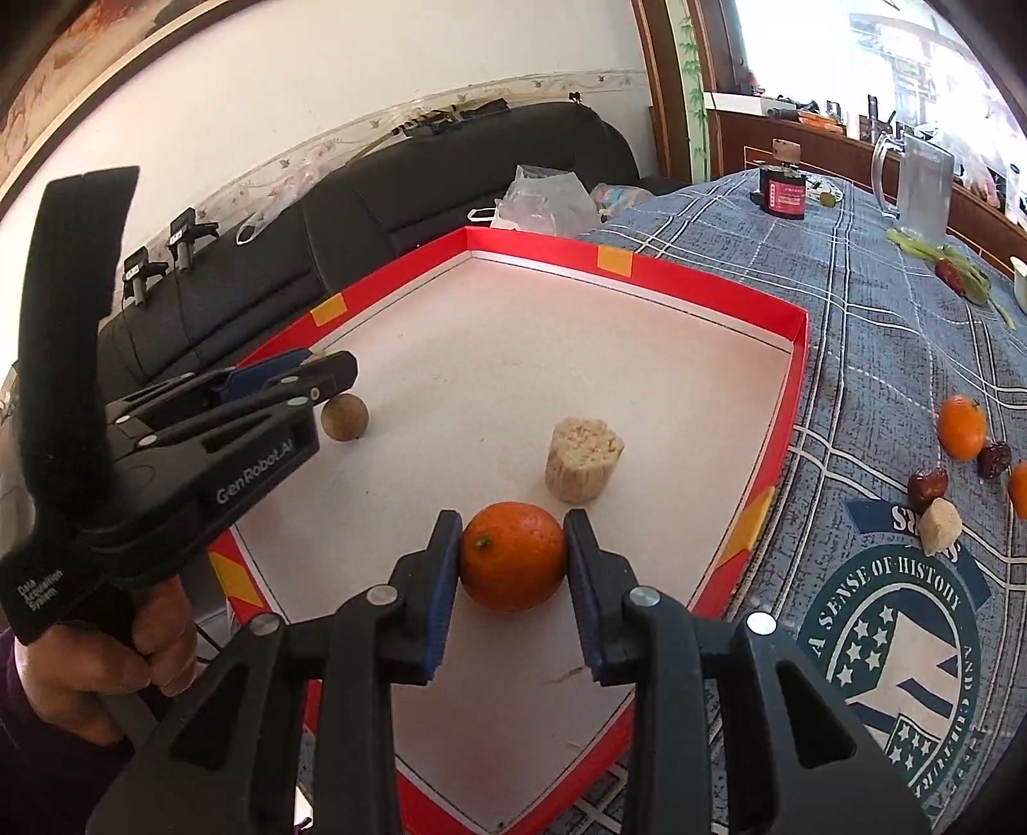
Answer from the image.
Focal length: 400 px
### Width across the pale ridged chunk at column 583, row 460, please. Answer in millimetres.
22 mm

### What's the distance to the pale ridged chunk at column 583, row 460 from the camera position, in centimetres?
12.3 cm

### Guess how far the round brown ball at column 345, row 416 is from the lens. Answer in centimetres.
17.1 cm

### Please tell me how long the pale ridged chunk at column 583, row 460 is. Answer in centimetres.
3.1 cm

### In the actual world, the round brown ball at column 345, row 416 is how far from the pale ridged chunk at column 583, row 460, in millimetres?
110 mm

